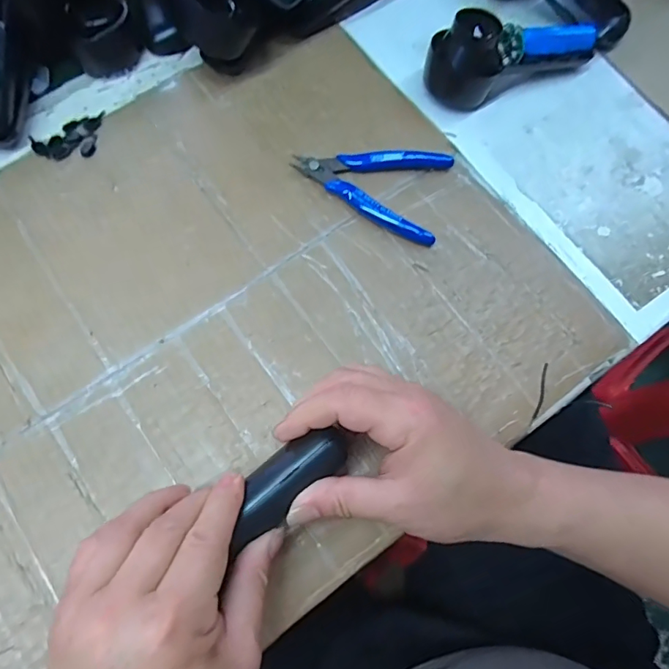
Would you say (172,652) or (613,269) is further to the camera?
(613,269)

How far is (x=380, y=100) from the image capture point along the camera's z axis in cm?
40.3

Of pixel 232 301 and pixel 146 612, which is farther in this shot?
pixel 232 301

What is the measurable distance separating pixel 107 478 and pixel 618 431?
926mm

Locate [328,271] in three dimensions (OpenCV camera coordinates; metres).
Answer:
(-0.005, -0.047, 0.354)

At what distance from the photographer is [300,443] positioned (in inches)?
10.66

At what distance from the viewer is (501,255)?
0.36 m

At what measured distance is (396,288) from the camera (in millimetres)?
352

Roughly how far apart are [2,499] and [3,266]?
162 mm

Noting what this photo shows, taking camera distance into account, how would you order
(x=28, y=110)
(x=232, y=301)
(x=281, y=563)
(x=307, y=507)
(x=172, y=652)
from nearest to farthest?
(x=172, y=652) < (x=307, y=507) < (x=281, y=563) < (x=232, y=301) < (x=28, y=110)

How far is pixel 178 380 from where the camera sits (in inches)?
12.81

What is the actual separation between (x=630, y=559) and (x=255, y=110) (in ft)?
1.34

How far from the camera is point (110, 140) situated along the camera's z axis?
38.0cm

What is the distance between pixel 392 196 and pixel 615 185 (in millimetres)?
183

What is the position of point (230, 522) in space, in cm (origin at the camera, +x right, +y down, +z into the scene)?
(-5.2, 9.4, 23.8)

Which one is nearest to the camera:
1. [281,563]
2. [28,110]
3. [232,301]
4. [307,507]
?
[307,507]

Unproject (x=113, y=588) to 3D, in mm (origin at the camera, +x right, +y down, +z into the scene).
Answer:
(-93, 107, 200)

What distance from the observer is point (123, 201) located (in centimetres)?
36.4

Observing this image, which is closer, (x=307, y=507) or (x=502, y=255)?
(x=307, y=507)

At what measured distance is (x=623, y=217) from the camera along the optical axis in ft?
1.24

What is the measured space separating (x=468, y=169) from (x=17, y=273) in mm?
352

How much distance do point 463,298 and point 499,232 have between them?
0.06m

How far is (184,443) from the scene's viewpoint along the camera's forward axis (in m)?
0.31
